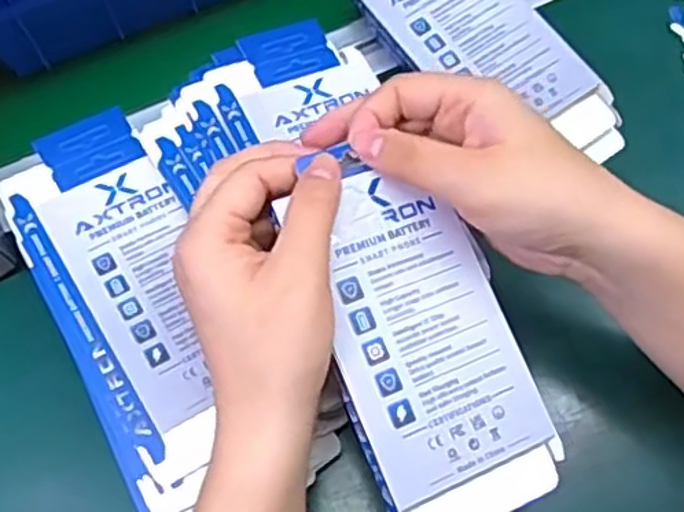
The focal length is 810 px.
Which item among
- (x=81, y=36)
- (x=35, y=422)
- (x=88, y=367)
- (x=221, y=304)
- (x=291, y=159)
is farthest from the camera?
(x=81, y=36)

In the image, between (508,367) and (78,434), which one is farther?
(78,434)

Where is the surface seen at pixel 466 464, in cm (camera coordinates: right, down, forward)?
(5.1, 8.5, 32.6)

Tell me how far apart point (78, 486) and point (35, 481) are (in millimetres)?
24

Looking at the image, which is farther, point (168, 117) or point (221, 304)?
point (168, 117)

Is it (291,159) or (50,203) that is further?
(50,203)

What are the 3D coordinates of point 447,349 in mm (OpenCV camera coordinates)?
(44, 39, 338)

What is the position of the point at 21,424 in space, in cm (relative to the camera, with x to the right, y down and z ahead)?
(-16.6, 8.8, 42.1)

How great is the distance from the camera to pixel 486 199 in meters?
0.324

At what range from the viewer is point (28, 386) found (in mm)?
426

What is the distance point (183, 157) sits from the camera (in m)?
0.416

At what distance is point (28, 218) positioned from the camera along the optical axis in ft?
1.320

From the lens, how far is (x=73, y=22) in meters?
0.468

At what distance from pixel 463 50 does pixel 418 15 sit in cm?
3.4

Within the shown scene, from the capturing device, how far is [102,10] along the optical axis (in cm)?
46.9

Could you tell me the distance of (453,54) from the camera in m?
0.456

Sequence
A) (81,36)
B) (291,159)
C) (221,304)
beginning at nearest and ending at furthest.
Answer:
(221,304) → (291,159) → (81,36)

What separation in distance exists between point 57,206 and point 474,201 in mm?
212

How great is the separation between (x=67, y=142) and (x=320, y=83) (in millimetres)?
136

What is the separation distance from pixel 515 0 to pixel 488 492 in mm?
284

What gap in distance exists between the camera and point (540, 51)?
1.497ft

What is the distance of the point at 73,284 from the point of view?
0.391m

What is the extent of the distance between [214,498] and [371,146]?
0.157 meters
